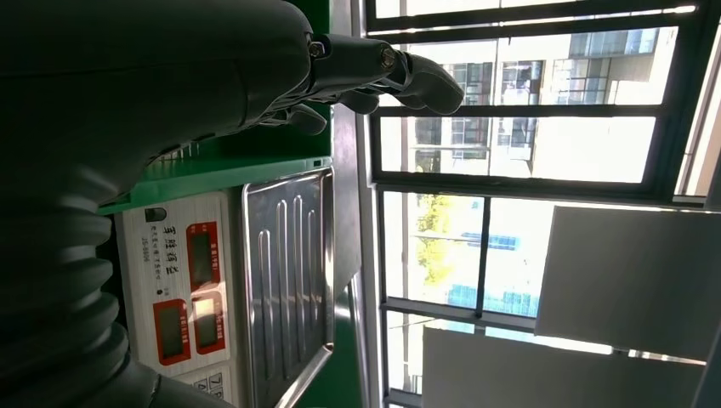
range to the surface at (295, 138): 39.9 cm
